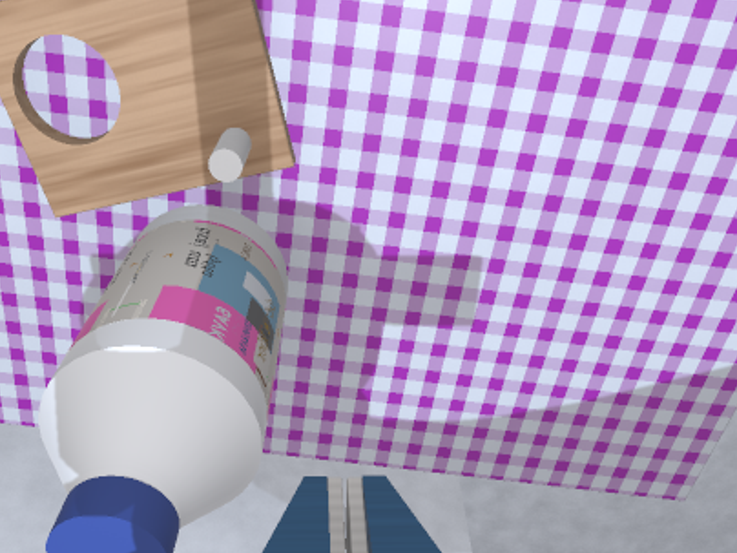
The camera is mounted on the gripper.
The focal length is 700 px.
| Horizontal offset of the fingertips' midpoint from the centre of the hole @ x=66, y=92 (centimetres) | 10 cm |
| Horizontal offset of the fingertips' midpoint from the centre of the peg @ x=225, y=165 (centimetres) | 4 cm |
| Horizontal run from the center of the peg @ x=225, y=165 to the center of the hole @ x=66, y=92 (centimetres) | 6 cm |
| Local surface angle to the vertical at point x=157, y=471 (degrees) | 35° |
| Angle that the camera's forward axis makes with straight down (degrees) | 28° |
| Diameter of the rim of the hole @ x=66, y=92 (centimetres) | 4 cm |
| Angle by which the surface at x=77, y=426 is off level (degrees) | 55° |
